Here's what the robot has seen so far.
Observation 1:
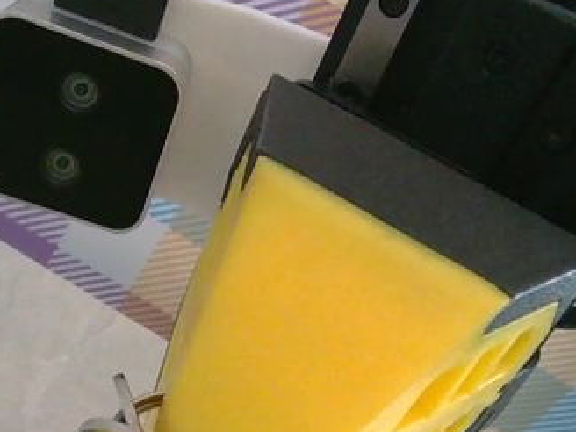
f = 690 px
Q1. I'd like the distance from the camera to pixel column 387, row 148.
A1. 4 inches

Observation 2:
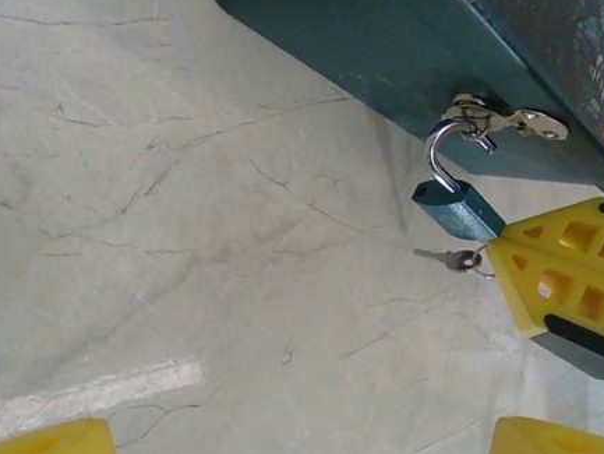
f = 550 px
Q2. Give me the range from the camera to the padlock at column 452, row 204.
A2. 7 inches

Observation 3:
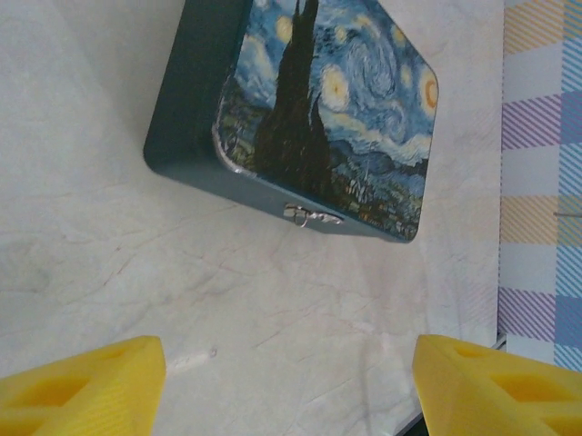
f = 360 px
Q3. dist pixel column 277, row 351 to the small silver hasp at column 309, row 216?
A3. 5 inches

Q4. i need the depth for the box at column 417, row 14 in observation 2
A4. 5 inches

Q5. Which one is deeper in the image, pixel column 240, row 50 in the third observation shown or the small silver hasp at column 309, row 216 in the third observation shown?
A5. the small silver hasp at column 309, row 216 in the third observation shown

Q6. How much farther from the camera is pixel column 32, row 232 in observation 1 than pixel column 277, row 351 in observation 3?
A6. 17 inches

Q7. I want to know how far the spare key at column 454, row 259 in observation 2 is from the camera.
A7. 10 inches

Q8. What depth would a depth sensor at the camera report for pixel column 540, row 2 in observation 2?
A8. 5 inches

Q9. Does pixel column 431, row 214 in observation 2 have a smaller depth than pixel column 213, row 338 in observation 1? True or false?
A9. false

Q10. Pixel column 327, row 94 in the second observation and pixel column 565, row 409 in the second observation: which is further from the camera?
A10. pixel column 565, row 409 in the second observation

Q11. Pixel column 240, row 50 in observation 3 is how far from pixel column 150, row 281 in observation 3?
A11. 5 inches

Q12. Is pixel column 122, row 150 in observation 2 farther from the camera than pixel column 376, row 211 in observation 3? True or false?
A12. false

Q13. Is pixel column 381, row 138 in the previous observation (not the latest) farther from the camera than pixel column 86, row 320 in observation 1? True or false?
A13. false

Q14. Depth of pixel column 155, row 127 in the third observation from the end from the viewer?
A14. 6 inches

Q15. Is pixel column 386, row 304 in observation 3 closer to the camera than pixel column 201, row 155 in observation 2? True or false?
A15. false

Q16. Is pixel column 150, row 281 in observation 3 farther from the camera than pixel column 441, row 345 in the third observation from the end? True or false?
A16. true

